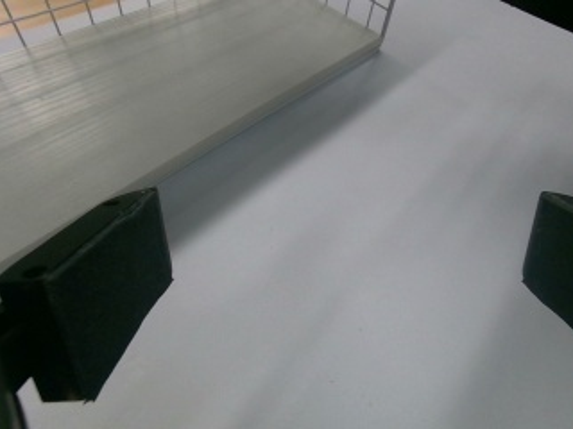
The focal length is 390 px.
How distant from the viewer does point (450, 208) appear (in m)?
0.25

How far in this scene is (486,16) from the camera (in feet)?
1.40

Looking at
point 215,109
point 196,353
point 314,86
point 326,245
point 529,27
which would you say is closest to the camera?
point 196,353

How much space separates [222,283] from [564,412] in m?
0.18

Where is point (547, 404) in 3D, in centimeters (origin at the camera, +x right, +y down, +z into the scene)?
(13.0, 9.6, 18.2)

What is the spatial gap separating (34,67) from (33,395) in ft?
0.70

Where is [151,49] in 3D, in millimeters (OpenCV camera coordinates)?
(-101, -125, 301)

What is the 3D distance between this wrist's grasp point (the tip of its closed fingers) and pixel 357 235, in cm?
12.7

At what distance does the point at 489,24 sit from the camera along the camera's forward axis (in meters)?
0.42

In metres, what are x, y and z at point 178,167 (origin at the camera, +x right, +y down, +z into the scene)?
(-0.065, -0.029, 0.244)

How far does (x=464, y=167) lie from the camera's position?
0.28m

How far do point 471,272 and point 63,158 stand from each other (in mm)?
247

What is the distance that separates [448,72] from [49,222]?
13.29 inches

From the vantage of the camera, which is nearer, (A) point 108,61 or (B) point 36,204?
(B) point 36,204

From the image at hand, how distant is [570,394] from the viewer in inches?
7.30

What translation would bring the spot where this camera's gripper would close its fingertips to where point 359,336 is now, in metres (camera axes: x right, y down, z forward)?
(0.018, 0.061, 0.087)

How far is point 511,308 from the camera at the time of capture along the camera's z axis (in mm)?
212

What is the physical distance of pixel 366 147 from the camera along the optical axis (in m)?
0.28

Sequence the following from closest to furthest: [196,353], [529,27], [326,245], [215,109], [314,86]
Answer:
[196,353] → [326,245] → [215,109] → [314,86] → [529,27]

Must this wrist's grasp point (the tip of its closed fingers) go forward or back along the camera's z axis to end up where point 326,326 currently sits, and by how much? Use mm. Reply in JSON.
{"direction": "forward", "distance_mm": 89}

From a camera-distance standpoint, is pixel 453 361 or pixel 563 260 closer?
pixel 563 260

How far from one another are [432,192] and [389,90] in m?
0.11

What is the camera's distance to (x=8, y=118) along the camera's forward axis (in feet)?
0.81

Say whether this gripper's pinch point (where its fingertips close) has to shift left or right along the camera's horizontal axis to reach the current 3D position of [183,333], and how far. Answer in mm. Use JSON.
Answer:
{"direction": "left", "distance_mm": 69}

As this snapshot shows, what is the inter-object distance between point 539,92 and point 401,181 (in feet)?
0.67

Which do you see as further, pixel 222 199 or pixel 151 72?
pixel 151 72

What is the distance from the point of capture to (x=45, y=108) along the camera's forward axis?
25.4 centimetres
